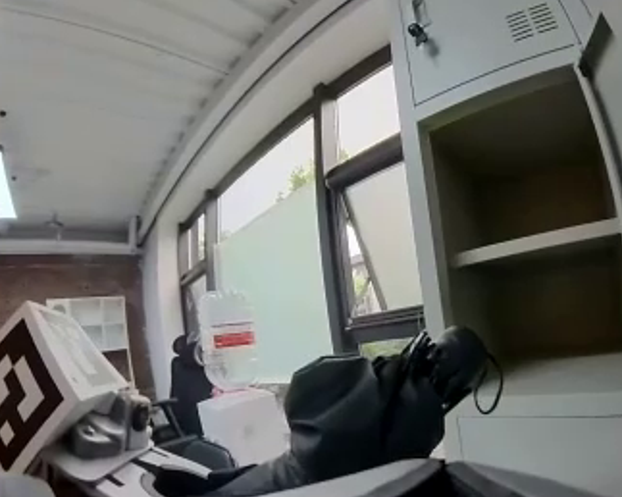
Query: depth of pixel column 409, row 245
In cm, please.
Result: 133.0 centimeters
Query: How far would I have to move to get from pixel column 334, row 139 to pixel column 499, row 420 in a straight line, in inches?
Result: 71.5 inches
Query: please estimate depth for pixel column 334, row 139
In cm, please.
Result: 185.4 centimeters
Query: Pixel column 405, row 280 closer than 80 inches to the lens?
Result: yes
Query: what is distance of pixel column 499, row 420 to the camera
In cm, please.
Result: 27.0 centimeters
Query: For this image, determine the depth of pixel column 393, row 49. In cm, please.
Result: 51.4 centimeters
